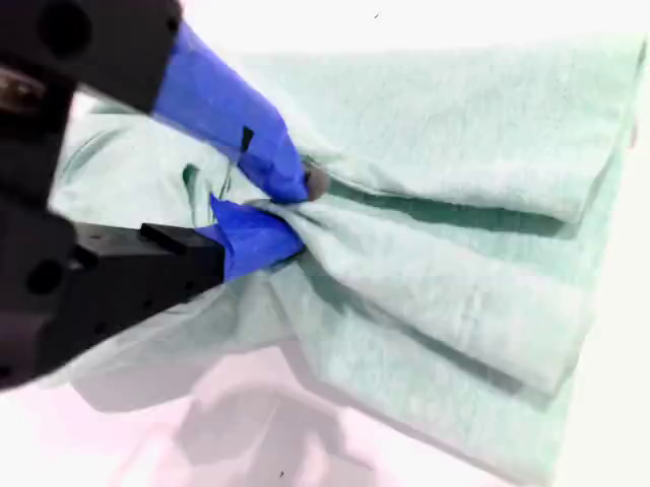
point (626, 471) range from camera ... 4.6 in
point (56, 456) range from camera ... 8.4 in
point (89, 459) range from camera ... 7.9 in
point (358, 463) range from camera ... 5.8 in
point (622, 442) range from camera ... 4.7 in
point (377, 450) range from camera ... 5.7 in
